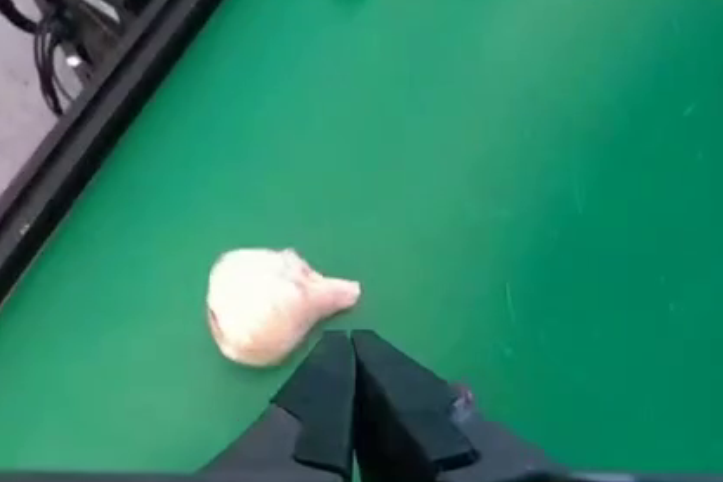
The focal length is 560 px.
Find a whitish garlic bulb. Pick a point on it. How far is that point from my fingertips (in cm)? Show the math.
Where the fingertips would meet: pixel (351, 365), depth ~ 11.0 cm
Whitish garlic bulb: pixel (269, 297), depth ~ 21.3 cm
Ahead = object depth - fingertip depth = 21.3 - 11.0 = 10.3 cm
Right of the fingertips ~ -2.1 cm
Down from the fingertips ~ -0.8 cm
Straight-line distance = sqrt(ahead**2 + right**2 + down**2) = sqrt(10.3**2 + (-2.1)**2 + (-0.8)**2) = 10.5 cm
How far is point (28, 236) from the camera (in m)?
0.241
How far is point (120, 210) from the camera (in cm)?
25.6
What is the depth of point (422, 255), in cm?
25.5
